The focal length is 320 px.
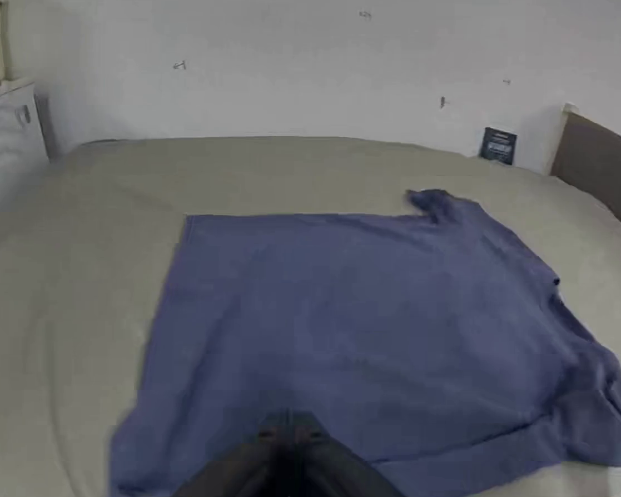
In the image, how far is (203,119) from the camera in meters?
1.090

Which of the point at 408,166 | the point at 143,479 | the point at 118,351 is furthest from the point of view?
the point at 408,166

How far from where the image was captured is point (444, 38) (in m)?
0.942

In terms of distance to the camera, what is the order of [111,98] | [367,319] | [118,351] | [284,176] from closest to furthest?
[118,351]
[367,319]
[284,176]
[111,98]

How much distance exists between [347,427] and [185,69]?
3.923ft

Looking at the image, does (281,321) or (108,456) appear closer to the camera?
(108,456)

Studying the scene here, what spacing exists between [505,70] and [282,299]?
4.227ft

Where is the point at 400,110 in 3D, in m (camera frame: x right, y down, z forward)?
(0.339, -0.528, 1.105)

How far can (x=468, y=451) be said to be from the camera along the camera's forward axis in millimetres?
231

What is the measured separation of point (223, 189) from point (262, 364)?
1.429 ft

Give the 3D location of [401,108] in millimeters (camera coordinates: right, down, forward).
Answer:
(343, -534, 1101)

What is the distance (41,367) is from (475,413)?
49.5cm

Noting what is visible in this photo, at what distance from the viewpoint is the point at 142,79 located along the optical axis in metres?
0.976

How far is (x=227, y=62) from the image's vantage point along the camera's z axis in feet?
3.214

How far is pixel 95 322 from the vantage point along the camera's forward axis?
331mm

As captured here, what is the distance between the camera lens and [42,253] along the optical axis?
17.01 inches

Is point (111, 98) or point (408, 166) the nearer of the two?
point (408, 166)

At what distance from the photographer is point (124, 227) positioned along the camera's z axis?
1.666ft

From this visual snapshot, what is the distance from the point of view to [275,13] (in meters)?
0.892

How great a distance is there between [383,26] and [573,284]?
3.240 feet

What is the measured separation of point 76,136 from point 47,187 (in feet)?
1.877

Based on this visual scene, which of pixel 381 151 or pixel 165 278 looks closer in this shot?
pixel 165 278

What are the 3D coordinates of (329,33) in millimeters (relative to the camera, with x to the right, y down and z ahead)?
(75, -750, 940)
